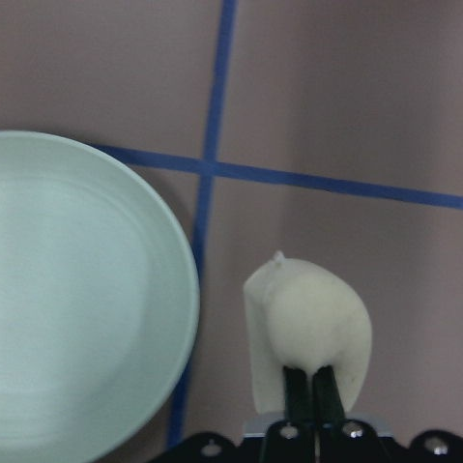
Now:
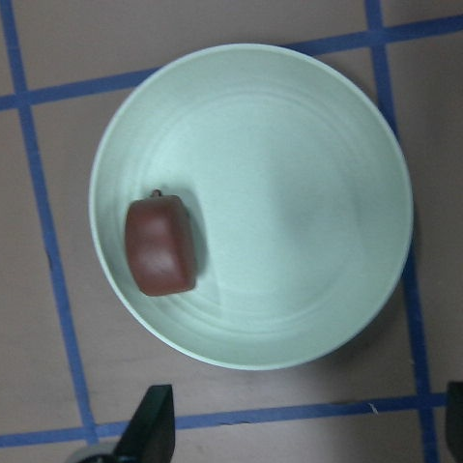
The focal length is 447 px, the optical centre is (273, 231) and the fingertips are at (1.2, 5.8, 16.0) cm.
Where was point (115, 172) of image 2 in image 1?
out of view
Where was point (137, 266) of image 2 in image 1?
out of view
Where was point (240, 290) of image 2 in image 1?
out of view
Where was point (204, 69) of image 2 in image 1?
[19, 148]
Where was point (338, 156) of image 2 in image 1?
[140, 265]
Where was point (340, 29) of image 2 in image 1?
[175, 150]
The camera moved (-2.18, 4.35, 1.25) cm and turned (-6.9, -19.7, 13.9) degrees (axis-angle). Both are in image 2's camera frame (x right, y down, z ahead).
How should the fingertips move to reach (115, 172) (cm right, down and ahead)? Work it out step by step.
Same point in image 1: out of view, so can't triangulate
Estimated depth ≈ 28.6 cm
Right of the camera = (x - centre x) × depth / focal length = (115 - 273) × 28.6 / 447 = -10.1 cm
Down from the camera = (y - centre y) × depth / focal length = (172 - 231) × 28.6 / 447 = -3.8 cm
From the fingertips = (right, down, depth) - fingertips = (-10.1, -3.8, 28.6) - (1.2, 5.8, 16.0) = (-11.3, -9.6, 12.6) cm
Would closing now pinch that exact spot? no
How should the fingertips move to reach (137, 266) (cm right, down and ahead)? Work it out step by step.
Same point in image 1: out of view, so can't triangulate
Estimated depth ≈ 27.0 cm
Right of the camera = (x - centre x) × depth / focal length = (137 - 273) × 27.0 / 447 = -8.2 cm
Down from the camera = (y - centre y) × depth / focal length = (266 - 231) × 27.0 / 447 = 2.1 cm
From the fingertips = (right, down, depth) - fingertips = (-8.2, 2.1, 27.0) - (1.2, 5.8, 16.0) = (-9.4, -3.7, 11.0) cm
Would closing now pinch that exact spot? no
